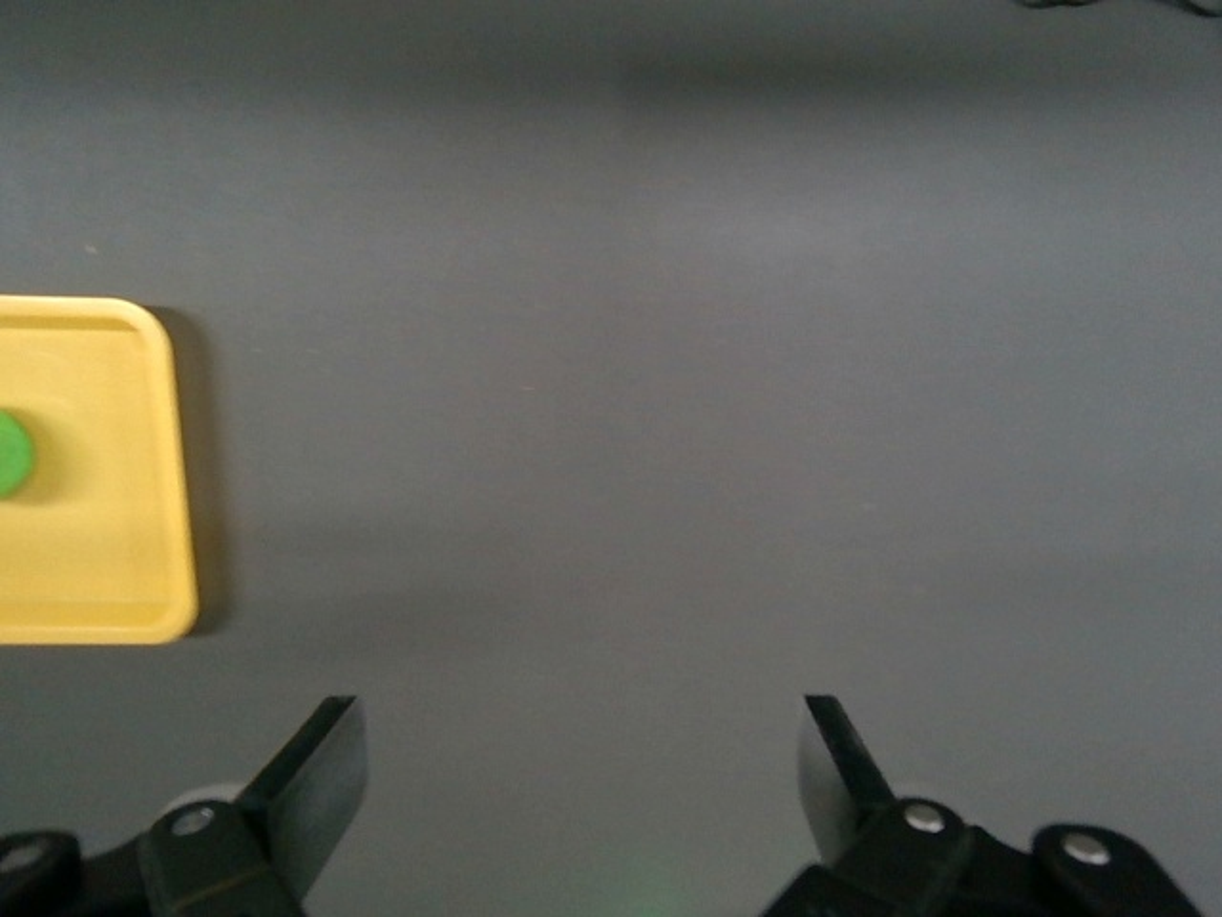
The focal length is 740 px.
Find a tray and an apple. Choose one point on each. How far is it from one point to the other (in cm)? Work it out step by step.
Tray: pixel (96, 478), depth ≈ 57.4 cm
Apple: pixel (14, 453), depth ≈ 55.6 cm
Difference across the image ≈ 5.3 cm
Depth difference = 57.4 - 55.6 = 1.8 cm
Straight-line distance = √(difference across the image² + depth difference²) = √(5.3² + 1.8²) = 5.6 cm
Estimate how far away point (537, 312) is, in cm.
56.6
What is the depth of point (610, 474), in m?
0.593
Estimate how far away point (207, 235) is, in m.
0.544
